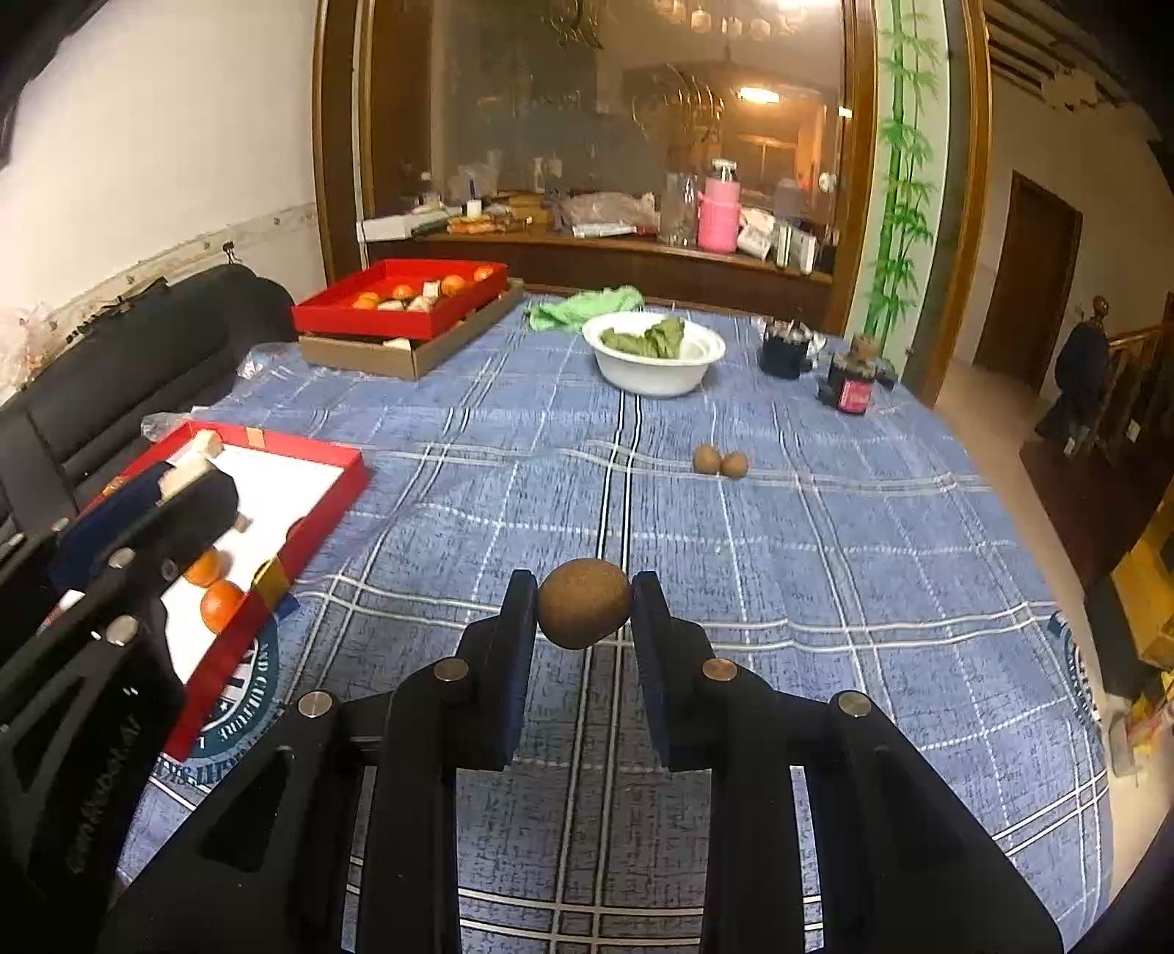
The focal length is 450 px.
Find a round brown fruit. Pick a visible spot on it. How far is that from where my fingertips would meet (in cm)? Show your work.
Where the fingertips would meet: pixel (584, 602), depth ≈ 12.9 cm
Round brown fruit: pixel (585, 601), depth ≈ 10.9 cm
Ahead = object depth - fingertip depth = 10.9 - 12.9 = -2.0 cm
Right of the fingertips ≈ 0.0 cm
Down from the fingertips ≈ -0.6 cm
Total distance = √(ahead² + right² + down²) = √((-2.0)² + 0.0² + (-0.6)²) = 2.1 cm
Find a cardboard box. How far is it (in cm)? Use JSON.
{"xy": [336, 352], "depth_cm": 48.7}
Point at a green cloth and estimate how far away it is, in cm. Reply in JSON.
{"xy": [572, 312], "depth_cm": 59.8}
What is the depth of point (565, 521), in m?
0.305
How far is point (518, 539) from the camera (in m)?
0.289
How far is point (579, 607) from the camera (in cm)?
10.8
